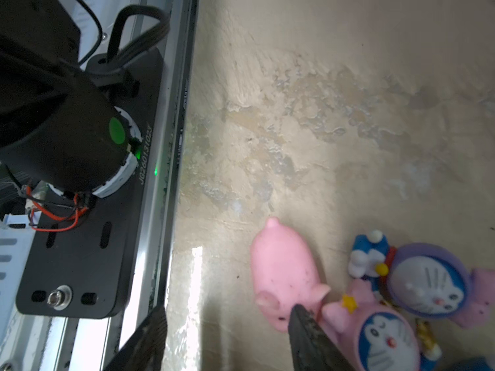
What translation of the gripper, in its own frame, lands the fingertips on the purple hood at 428,279 in m? A rough figure will do. Count right and up and forward as positive.
=> (0.08, 0.02, 0.00)
Before grasping the pink hood at 388,344, does the gripper need to go left? (yes/no)
=> No.
